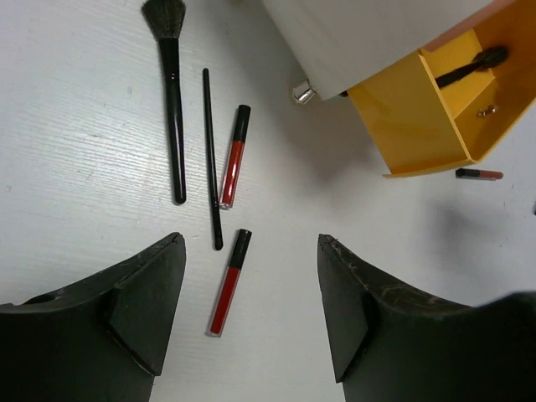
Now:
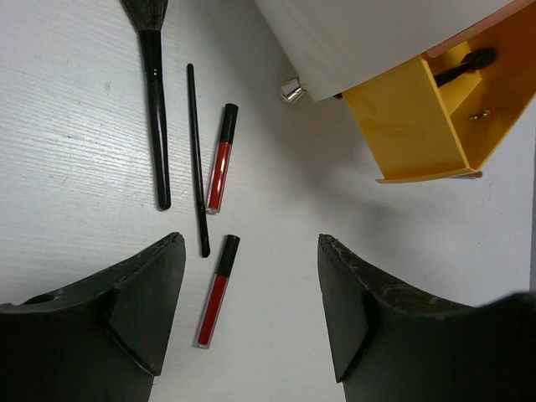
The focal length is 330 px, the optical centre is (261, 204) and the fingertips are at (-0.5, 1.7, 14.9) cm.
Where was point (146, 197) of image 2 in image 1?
[164, 191]
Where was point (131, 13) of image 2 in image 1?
[152, 24]
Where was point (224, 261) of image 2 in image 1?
[236, 254]
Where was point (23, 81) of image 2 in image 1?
[55, 86]
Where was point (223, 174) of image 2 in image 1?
[235, 171]
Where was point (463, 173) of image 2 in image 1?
[467, 166]
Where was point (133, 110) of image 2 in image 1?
[153, 111]
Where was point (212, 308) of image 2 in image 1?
[224, 299]
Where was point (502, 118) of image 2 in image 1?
[513, 113]
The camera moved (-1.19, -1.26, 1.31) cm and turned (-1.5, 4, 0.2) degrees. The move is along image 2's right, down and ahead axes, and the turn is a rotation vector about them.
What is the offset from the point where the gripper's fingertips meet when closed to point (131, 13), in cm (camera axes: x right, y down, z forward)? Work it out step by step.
In image 1: (152, 24)
Lens distortion: small
Corrected for the turn = (152, 24) rotated by (1.5, -4, -0.2) degrees = (123, 8)
Parallax in x = 123 - 131 = -8 px, too small to triangulate
Depth: about 27.1 cm
Right of the camera: about -10.8 cm
Down from the camera: about -15.9 cm
From the fingertips = (right, down, depth) - fingertips = (-10.8, -15.9, 27.1) - (-0.5, 1.7, 14.9) = (-10.3, -17.6, 12.2) cm
If I closed now, would that point be between the fingertips? no
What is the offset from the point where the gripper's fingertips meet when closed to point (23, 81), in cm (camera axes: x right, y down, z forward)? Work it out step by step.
In image 1: (55, 86)
Lens distortion: small
Corrected for the turn = (55, 86) rotated by (1.5, -4, -0.2) degrees = (19, 71)
Parallax in y = 71 - 81 = -10 px
Pixels from centre = 71 - 204 = -133 px
Depth = (focal length * move down - pixels from centre * move ahead) / parallax = (330 * (-1.26) - (-133) * 1.31) / (-10) = (-415.8 - (-174.23)) / (-10) = -241.57 / (-10) = 24.2 cm
Right of the camera: about -17.8 cm
Down from the camera: about -9.1 cm
From the fingertips = (right, down, depth) - fingertips = (-17.8, -9.1, 24.2) - (-0.5, 1.7, 14.9) = (-17.3, -10.8, 9.3) cm
If I closed now, would that point be between the fingertips? no
